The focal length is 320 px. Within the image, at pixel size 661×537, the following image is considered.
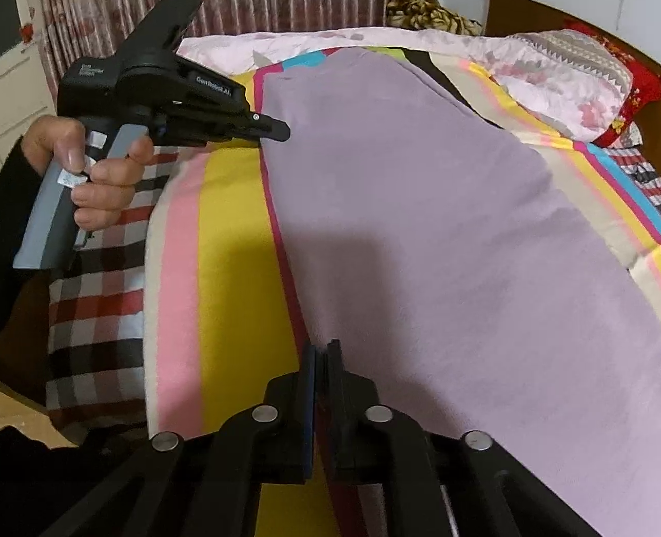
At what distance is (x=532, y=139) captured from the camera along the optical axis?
28.7cm

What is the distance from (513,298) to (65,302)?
51.7 centimetres

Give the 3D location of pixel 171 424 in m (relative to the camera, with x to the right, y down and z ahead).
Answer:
(-0.067, 0.066, 0.111)

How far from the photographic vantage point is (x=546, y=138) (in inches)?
11.52

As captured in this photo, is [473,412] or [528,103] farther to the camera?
[528,103]

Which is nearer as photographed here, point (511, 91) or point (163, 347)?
point (163, 347)

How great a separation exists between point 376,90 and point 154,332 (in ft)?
0.883

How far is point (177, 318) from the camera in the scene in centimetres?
14.4

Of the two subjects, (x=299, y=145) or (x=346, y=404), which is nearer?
(x=346, y=404)

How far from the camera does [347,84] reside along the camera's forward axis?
276mm

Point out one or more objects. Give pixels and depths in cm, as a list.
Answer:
- striped blanket (225, 264): 16.5 cm
- lilac sweatpants (471, 264): 15.7 cm

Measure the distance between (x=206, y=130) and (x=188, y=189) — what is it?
45 mm

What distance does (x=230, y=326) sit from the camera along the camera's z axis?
142 mm

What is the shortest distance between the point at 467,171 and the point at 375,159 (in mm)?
64

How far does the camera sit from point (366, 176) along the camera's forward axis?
202mm

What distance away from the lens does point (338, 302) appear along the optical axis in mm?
146

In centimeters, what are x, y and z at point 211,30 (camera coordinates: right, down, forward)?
(-65.5, -135.7, 133.6)

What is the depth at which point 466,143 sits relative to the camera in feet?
0.686
